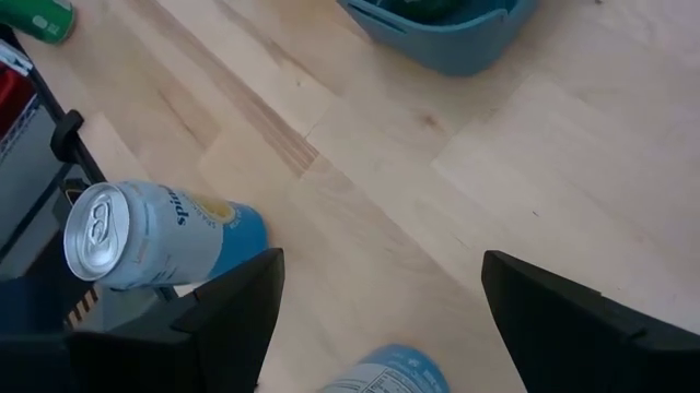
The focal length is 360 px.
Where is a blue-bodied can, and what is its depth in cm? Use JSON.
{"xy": [154, 235], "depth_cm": 19.5}
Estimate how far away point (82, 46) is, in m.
0.451
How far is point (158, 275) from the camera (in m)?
0.205
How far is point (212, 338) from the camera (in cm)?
6.2
